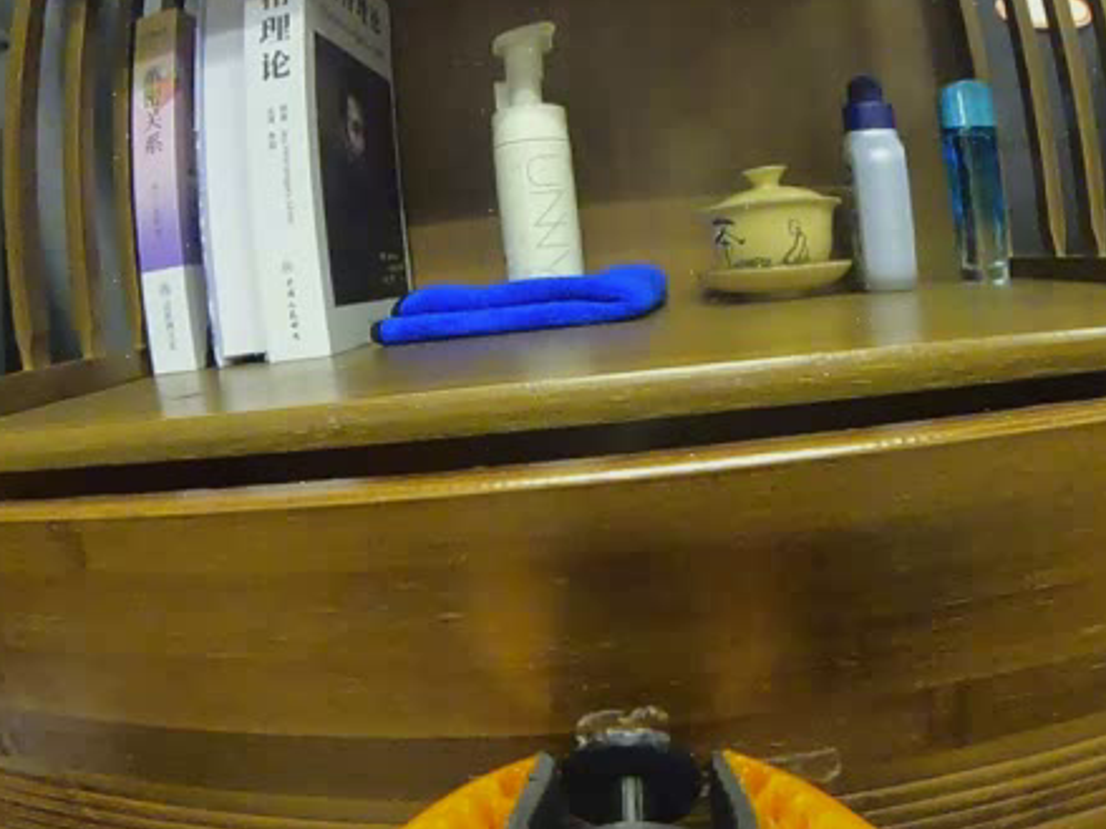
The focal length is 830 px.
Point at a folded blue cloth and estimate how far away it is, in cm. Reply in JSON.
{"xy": [522, 303], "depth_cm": 40.0}
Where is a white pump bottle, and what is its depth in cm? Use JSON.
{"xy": [535, 170], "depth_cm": 42.9}
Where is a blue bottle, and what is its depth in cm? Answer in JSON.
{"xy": [976, 177], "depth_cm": 43.8}
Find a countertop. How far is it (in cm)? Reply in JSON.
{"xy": [759, 366], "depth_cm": 20.7}
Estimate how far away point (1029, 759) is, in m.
0.16
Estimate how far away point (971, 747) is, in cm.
15.5
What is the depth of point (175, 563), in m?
0.14
